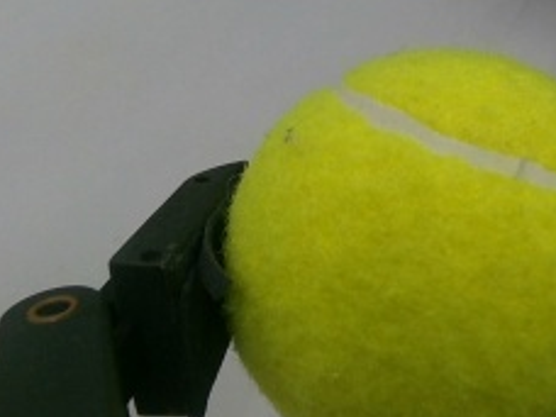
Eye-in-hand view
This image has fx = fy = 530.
[INFO] true distance the point at 223,86 to the point at 459,384: 11.3 inches
[INFO] distance between the point at 171,140 and the point at 45,176: 2.5 inches
[INFO] straight-line distance the point at 137,388 to the point at 359,342: 1.4 inches
[INFO] the point at 45,176 compared to the point at 137,388, nearer: the point at 137,388
[INFO] further back: the point at 223,86 or the point at 359,342: the point at 223,86
[INFO] depth reading for the point at 459,384: 2.2 inches
[INFO] the point at 510,96 depth (from camera): 2.4 inches
